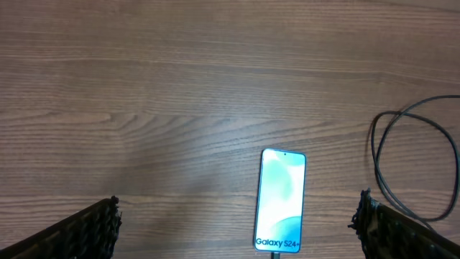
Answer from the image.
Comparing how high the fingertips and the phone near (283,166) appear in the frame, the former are lower.
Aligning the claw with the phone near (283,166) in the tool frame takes 8.7 centimeters right and 15.0 centimeters down.
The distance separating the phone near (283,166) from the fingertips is 30.2 centimeters.
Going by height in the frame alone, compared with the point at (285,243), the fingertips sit higher.
